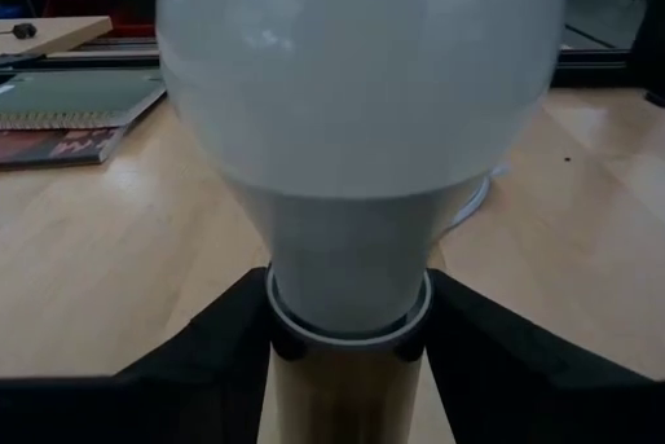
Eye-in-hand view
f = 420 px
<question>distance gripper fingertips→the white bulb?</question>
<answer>67mm.</answer>
